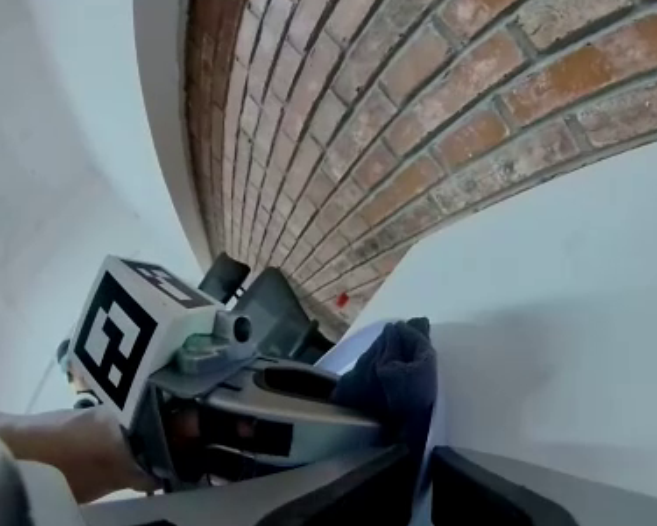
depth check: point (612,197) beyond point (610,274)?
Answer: Yes.
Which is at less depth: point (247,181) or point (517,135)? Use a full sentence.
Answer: Of point (247,181) and point (517,135), the shallower in depth is point (517,135).
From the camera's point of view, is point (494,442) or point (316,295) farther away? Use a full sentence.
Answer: In terms of distance to the camera, between point (316,295) and point (494,442) the larger belongs to point (316,295).
